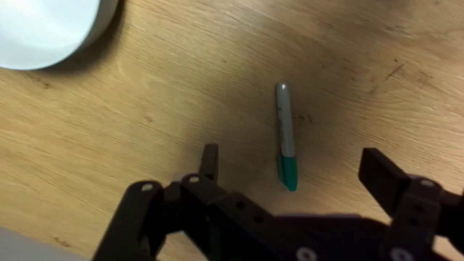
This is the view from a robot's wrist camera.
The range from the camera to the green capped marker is 32 cm.
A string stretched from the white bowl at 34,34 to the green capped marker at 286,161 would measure 30 cm.
